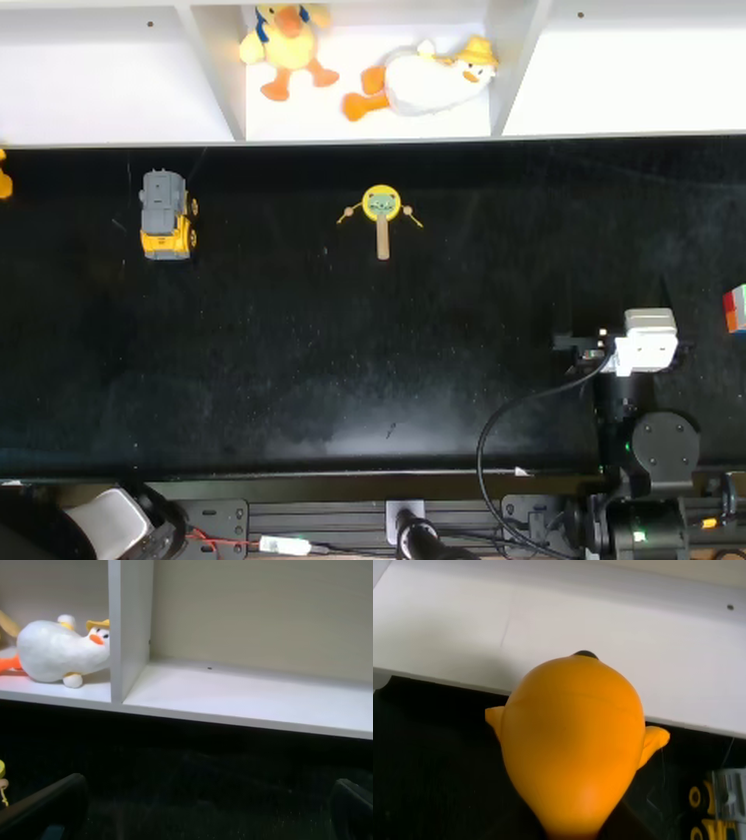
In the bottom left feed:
Now find how far point 120,710 is from the shelf at 273,696.
21.5 cm
Now find how far point 113,820 is from point 242,711.
18.7 cm
Now find how far point 302,659 is from point 358,827.
43.4 cm
